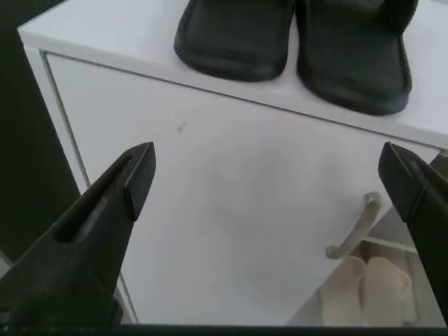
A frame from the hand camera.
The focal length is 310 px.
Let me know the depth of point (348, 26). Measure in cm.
24.2 cm

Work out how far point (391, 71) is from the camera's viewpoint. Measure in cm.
21.6 cm

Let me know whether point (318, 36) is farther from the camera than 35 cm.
No

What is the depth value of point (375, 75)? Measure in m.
0.211 m

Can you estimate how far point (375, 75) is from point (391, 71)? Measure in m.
0.016 m

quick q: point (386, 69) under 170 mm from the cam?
No

